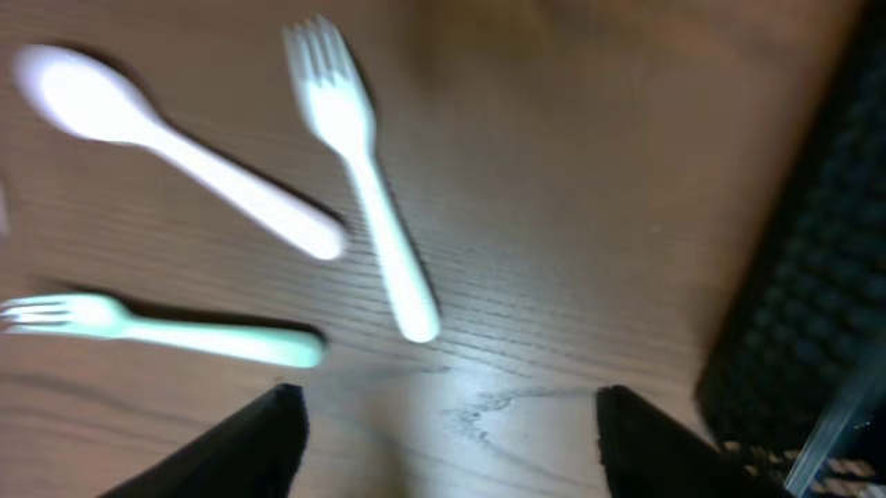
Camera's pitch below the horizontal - 70 deg
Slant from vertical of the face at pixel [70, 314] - 85 deg
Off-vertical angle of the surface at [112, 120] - 89 deg
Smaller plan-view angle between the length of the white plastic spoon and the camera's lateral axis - 29 deg
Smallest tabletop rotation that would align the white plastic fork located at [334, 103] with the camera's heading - 23 deg
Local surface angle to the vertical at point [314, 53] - 83 deg
